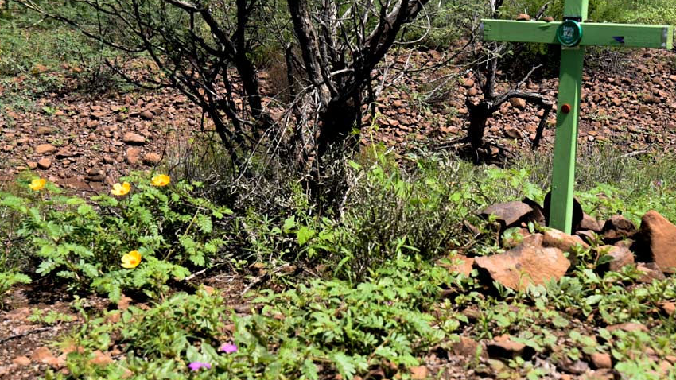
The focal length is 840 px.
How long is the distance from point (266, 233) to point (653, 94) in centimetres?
610

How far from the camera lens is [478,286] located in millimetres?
3517

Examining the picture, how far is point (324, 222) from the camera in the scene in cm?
400

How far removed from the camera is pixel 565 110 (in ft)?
14.2

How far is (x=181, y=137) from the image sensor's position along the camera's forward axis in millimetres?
6734

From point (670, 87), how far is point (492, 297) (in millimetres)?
6396

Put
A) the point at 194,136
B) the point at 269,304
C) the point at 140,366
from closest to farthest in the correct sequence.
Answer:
the point at 140,366 < the point at 269,304 < the point at 194,136

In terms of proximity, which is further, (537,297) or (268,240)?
(268,240)

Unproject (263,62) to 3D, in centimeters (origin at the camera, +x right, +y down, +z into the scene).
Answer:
(-72, -126, 819)

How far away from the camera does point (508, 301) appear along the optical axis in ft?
11.0

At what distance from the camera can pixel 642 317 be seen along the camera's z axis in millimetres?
3179

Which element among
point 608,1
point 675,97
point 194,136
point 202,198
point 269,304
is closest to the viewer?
point 269,304

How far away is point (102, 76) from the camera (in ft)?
26.5

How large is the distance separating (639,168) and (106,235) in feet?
13.7

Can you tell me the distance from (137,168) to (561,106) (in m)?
3.68

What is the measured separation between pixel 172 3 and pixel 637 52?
7137 mm

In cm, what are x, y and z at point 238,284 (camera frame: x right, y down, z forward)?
(-43, 41, 380)

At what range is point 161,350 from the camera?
121 inches

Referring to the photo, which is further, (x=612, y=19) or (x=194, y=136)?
(x=612, y=19)

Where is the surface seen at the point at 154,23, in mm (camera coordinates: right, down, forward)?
(-1007, -925, 4630)

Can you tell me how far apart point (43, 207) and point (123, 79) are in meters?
0.84

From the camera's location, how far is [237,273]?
391 centimetres

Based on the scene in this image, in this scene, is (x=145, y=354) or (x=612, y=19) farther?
(x=612, y=19)
